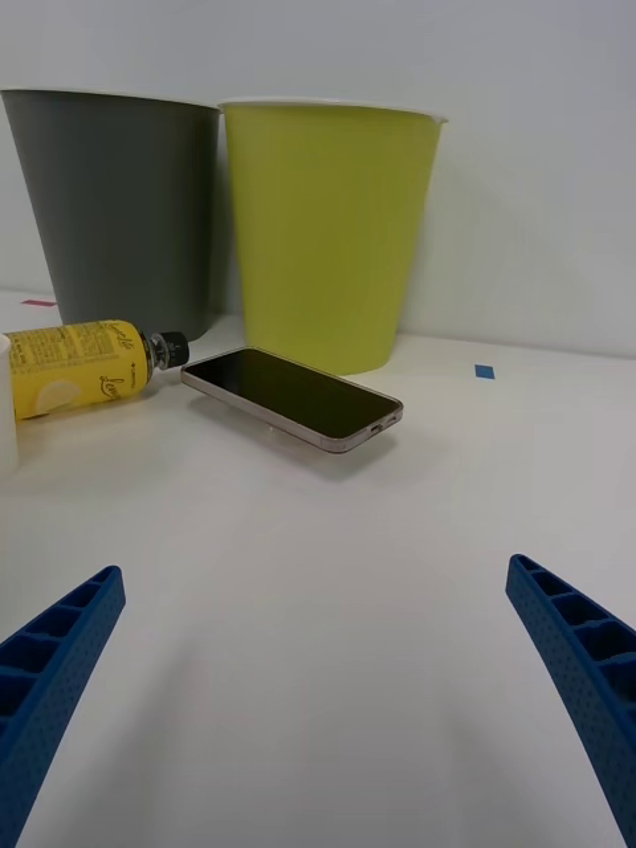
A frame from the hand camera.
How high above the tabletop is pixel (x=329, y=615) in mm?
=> 0
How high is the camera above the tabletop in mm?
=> 191
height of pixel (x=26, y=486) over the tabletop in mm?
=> 0
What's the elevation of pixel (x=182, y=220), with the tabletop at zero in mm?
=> 130
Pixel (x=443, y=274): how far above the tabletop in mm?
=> 77
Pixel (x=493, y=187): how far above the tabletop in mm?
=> 175
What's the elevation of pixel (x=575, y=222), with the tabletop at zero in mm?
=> 147
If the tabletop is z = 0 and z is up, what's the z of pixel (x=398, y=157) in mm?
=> 196
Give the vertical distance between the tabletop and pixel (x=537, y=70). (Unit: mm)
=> 281
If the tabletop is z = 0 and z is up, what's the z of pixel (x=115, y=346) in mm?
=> 51
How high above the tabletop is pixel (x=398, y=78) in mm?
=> 270
